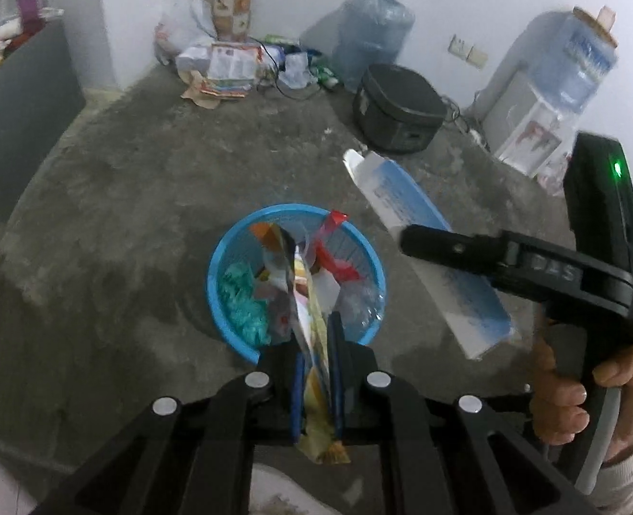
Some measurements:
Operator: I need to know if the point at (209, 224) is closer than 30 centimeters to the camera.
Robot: no
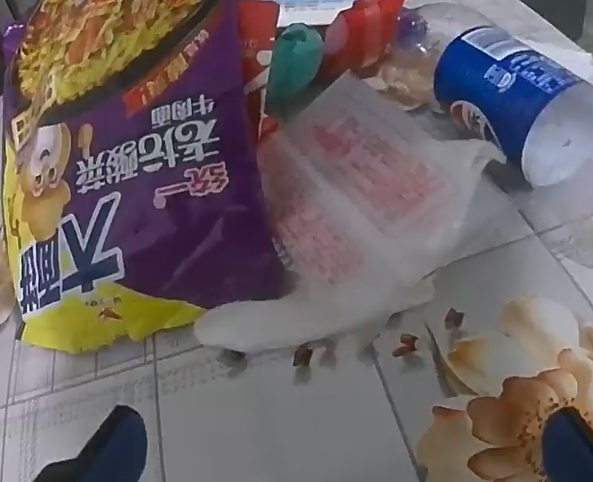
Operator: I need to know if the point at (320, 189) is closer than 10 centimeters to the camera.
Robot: no
